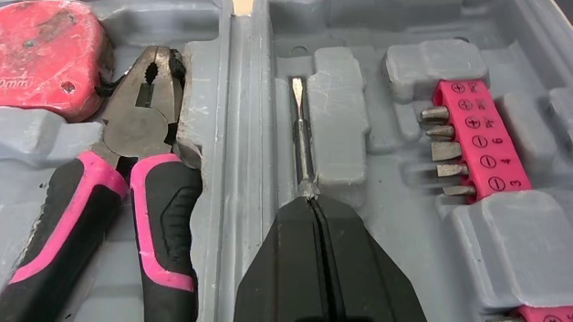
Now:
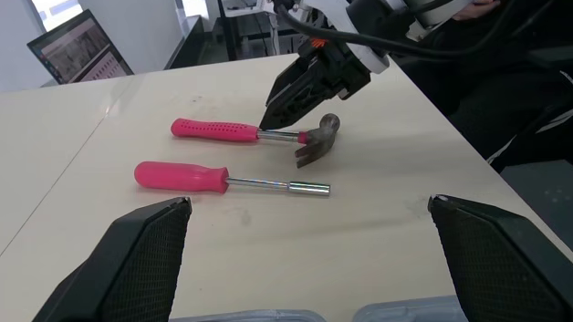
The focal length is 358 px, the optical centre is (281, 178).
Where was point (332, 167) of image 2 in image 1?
out of view
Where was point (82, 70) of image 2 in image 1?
out of view
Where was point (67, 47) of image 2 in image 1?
out of view
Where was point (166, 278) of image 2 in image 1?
on the gripper
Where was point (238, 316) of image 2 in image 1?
out of view
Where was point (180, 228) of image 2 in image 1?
on the gripper
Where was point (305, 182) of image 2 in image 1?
out of view
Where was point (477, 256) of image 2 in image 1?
on the gripper
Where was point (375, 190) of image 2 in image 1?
out of view
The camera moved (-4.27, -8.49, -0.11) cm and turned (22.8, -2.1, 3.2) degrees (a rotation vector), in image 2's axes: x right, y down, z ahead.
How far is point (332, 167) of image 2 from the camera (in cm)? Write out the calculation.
Match in image 1: out of view, so can't triangulate
Depth by eye ~ 31.1 cm
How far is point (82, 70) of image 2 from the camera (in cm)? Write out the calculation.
Match in image 1: out of view, so can't triangulate
Depth by eye ~ 85.3 cm
